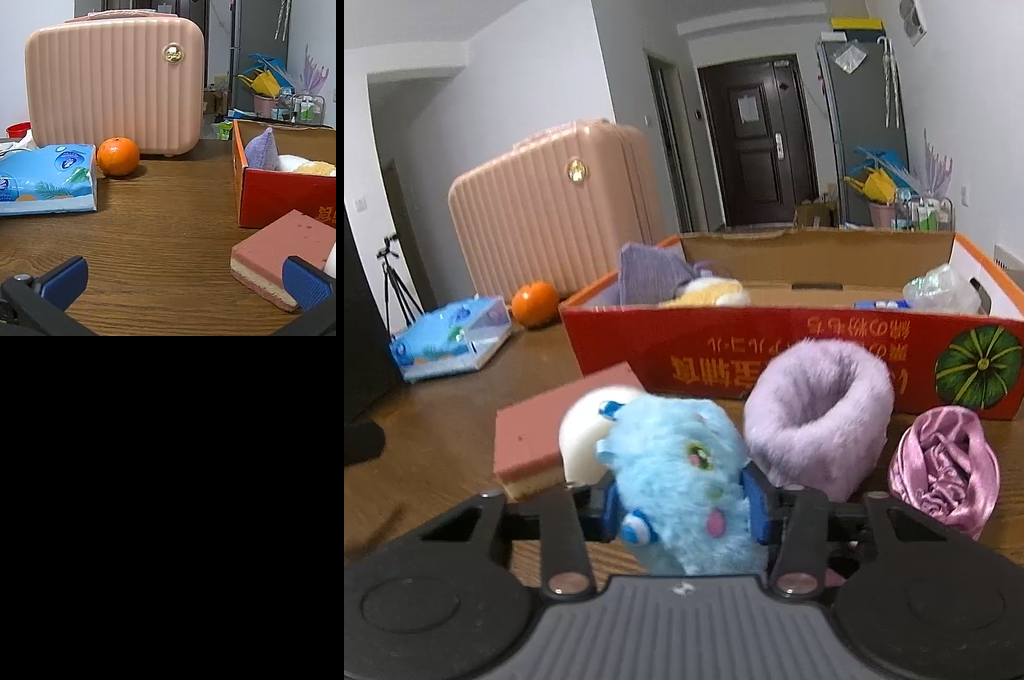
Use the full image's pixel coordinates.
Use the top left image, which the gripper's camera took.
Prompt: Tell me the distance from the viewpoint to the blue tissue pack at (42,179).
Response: It's about 0.331 m away.

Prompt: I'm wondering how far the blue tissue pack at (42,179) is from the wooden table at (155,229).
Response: Just about 0.141 m.

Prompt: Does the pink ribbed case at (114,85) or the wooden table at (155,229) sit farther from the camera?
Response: The pink ribbed case is more distant.

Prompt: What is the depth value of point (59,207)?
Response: The depth is 0.340 m.

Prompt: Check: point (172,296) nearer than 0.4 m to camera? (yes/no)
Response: Yes.

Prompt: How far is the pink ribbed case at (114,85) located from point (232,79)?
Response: Roughly 2.654 m in a straight line.

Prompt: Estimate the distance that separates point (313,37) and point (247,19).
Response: 0.833 m or so.

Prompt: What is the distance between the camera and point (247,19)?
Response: It's roughly 2.648 m from the lens.

